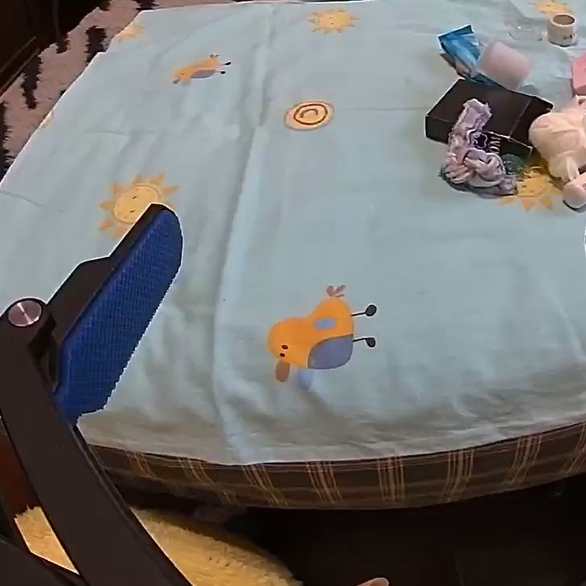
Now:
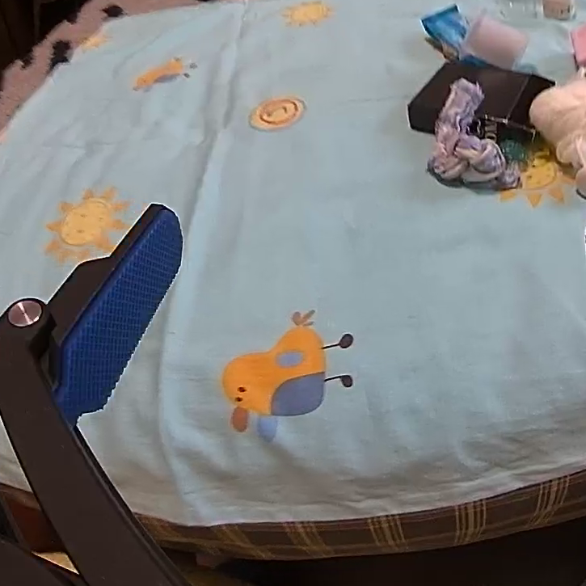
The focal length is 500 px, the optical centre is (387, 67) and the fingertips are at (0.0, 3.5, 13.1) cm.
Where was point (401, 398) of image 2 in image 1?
[412, 358]
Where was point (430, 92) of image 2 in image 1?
[444, 106]
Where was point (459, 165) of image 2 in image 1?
[468, 172]
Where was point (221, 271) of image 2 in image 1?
[264, 250]
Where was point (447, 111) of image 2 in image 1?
[459, 126]
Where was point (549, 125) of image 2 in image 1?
[544, 144]
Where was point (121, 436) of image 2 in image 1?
[176, 387]
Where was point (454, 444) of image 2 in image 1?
[452, 397]
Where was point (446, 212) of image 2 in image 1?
[454, 210]
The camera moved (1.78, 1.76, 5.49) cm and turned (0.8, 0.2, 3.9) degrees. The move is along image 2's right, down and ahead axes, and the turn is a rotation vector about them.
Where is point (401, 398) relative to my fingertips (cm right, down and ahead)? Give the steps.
In image 1: (412, 358)
Lens distortion: too large to triangulate
Depth ≈ 17.8 cm
Right of the camera ≈ 0.6 cm
Down from the camera ≈ 14.0 cm
From the fingertips = (right, down, depth) - fingertips = (0.6, 14.0, 17.8) - (0.0, 3.5, 13.1) = (0.6, 10.5, 4.7) cm
Between the fingers? no
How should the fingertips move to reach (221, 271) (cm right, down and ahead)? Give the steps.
In image 1: (264, 250)
Lens distortion: too large to triangulate
Depth ≈ 24.0 cm
Right of the camera ≈ -8.9 cm
Down from the camera ≈ 10.8 cm
From the fingertips = (right, down, depth) - fingertips = (-8.9, 10.8, 24.0) - (0.0, 3.5, 13.1) = (-8.9, 7.3, 10.9) cm
Between the fingers? no
